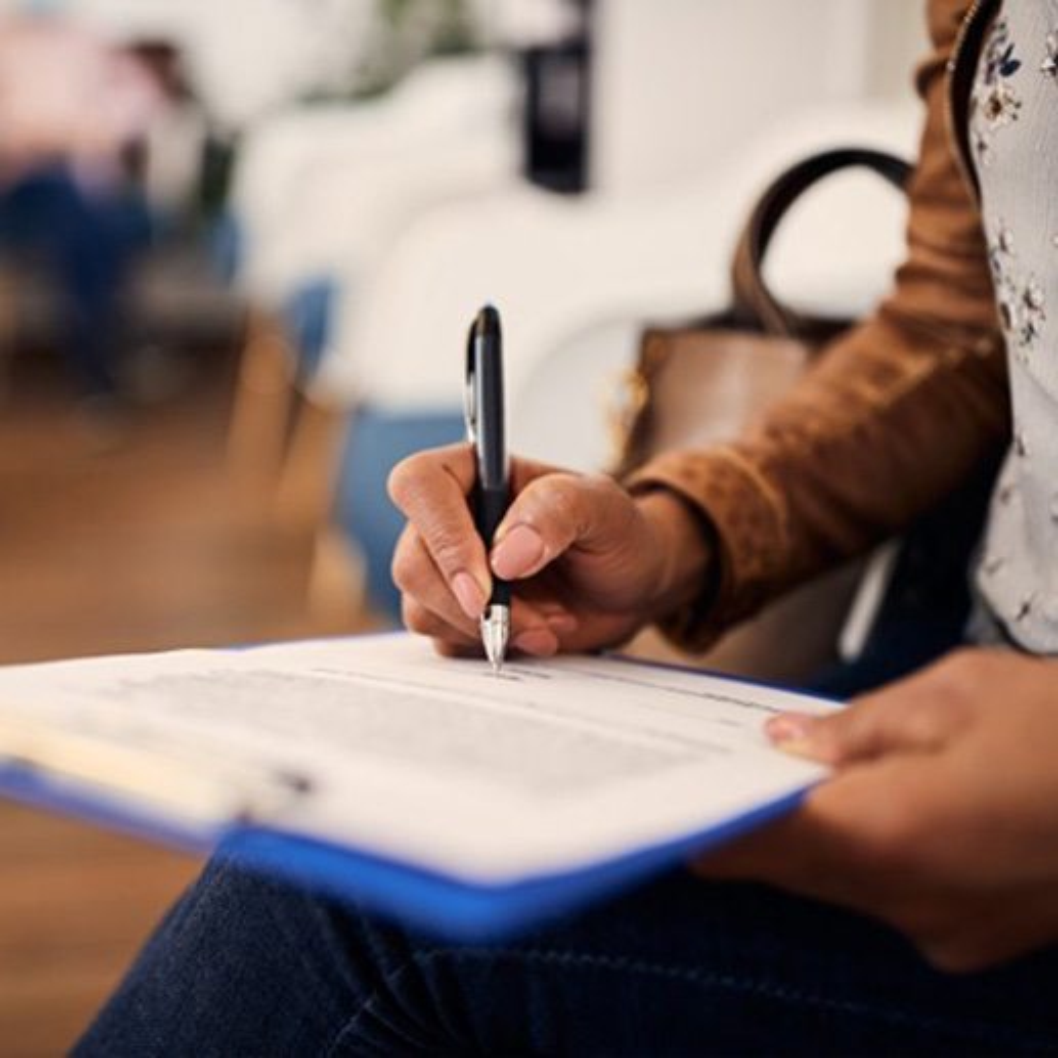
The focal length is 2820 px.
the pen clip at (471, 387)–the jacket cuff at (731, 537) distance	144mm
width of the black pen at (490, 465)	11mm
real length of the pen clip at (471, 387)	45mm
